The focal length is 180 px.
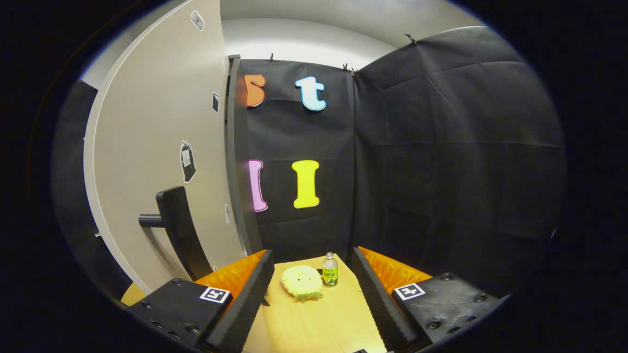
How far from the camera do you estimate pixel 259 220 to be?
2.914ft

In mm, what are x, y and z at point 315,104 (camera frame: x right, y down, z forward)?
(10, -472, 930)

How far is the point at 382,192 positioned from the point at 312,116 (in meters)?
0.606

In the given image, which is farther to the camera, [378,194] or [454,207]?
[378,194]

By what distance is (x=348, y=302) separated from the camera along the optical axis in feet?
1.589

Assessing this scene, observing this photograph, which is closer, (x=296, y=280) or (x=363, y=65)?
(x=296, y=280)

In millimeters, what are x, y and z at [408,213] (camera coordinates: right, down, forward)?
(436, 195, 724)

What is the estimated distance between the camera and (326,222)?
1.012 m

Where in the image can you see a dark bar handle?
(178, 229)

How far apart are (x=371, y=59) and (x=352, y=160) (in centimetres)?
104.1

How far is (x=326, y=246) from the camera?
3.362ft

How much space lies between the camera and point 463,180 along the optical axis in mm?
479

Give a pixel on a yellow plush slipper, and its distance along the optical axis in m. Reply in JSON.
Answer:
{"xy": [302, 282], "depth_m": 0.557}

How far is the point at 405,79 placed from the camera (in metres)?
0.647

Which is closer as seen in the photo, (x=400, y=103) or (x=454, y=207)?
(x=454, y=207)

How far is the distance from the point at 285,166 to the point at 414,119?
689 mm

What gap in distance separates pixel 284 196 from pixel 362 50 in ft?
4.781

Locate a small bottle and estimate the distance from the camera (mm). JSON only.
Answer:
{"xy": [330, 270], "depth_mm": 573}

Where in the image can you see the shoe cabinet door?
[162, 137]

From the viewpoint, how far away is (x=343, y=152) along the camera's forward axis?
1.013 meters

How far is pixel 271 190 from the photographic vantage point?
90.1 cm
